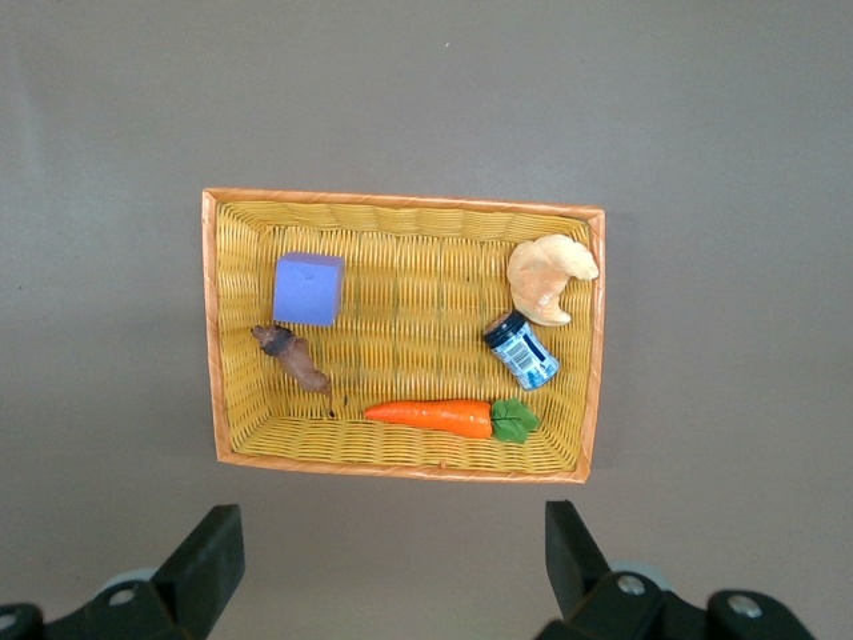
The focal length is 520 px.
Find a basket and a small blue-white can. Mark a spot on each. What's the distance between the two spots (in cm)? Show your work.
Basket: at (424, 276), depth ≈ 56.8 cm
Small blue-white can: at (511, 339), depth ≈ 54.3 cm
Offset across the image ≈ 11.4 cm
Depth offset = 56.8 − 54.3 = 2.5 cm
Total distance = √(offset across the image² + depth offset²) = √(11.4² + 2.5²) = 11.7 cm
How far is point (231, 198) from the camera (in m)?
0.498
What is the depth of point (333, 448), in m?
0.557
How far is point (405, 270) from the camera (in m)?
0.567
